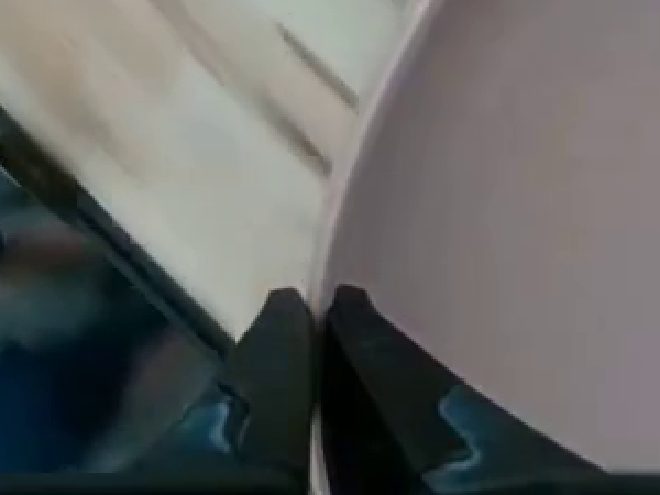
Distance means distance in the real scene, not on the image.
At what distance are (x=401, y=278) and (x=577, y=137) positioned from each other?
0.044m

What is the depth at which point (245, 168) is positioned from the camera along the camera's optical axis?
0.372 metres

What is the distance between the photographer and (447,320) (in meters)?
0.139

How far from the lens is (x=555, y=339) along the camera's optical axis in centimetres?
15.4

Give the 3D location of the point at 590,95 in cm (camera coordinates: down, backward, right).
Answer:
(-2.9, -13.8, 4.8)

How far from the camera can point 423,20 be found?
0.108m

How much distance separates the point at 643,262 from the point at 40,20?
0.338 meters

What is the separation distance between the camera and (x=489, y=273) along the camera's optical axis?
5.56 inches

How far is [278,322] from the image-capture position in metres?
0.088

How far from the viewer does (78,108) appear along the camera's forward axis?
0.381 m

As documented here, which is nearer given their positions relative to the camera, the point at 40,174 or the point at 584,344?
the point at 584,344

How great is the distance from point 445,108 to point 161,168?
0.278m

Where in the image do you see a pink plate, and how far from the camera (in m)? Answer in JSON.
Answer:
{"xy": [650, 159], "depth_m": 0.148}

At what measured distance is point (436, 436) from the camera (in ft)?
0.214

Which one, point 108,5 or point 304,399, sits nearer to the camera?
point 304,399

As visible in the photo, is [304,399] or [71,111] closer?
[304,399]

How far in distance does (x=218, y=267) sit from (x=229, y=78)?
10.1 centimetres

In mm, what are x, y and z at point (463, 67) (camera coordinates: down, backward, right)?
(-31, -123, 22)
